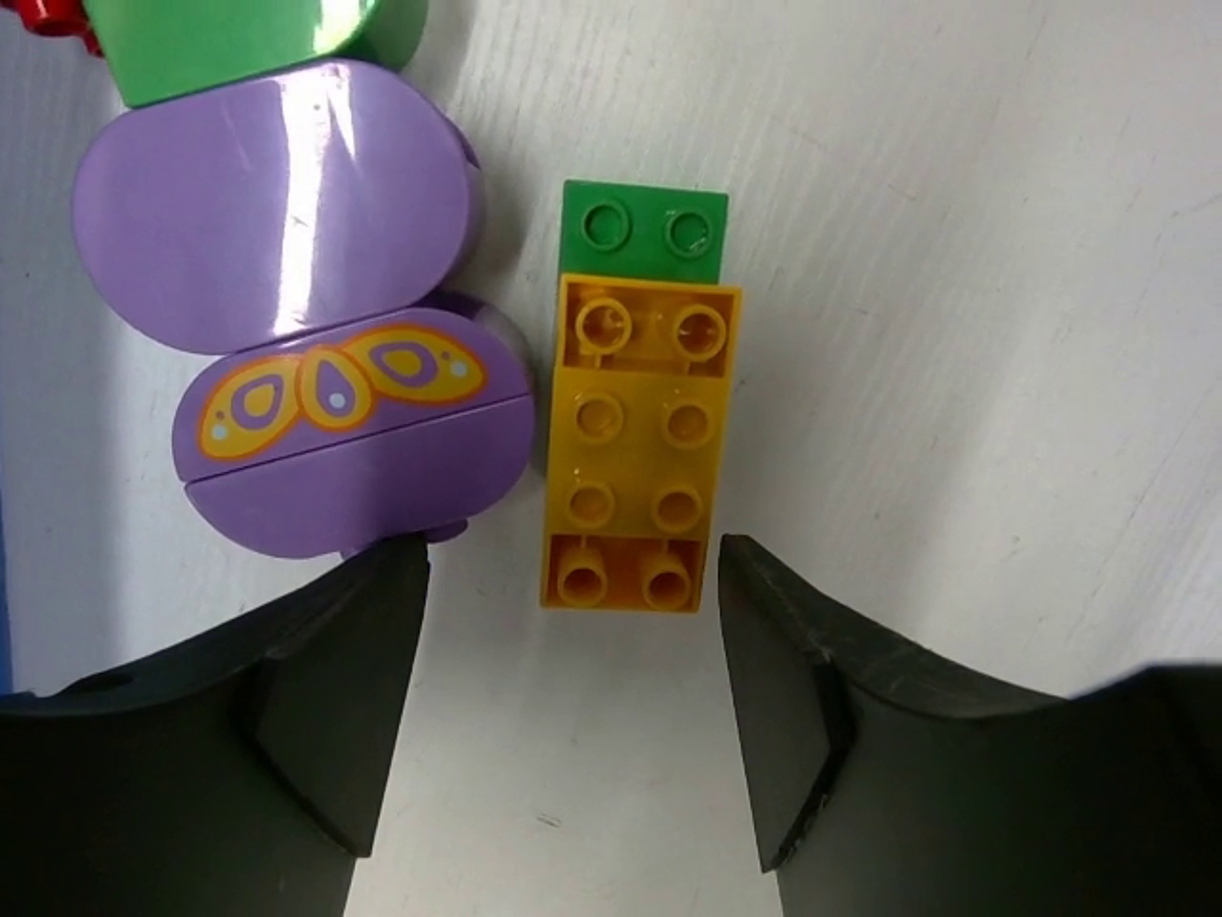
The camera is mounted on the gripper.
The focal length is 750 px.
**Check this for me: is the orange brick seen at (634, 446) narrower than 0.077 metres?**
yes

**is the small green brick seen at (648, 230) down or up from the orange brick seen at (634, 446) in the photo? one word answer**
up

